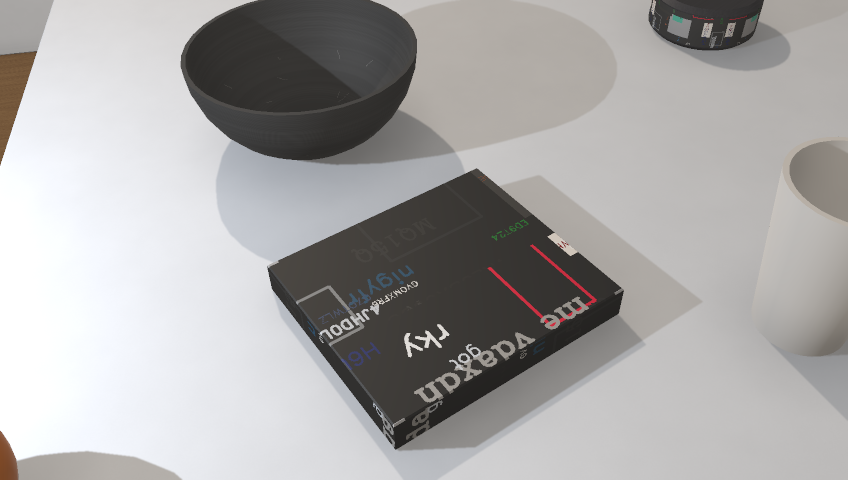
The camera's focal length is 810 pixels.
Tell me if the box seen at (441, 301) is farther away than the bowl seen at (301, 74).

No

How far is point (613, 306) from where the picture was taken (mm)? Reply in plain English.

Approximately 432 millimetres.

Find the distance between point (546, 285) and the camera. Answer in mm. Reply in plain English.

I'd say 430 millimetres.

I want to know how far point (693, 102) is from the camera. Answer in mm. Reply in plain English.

That's 587 millimetres.

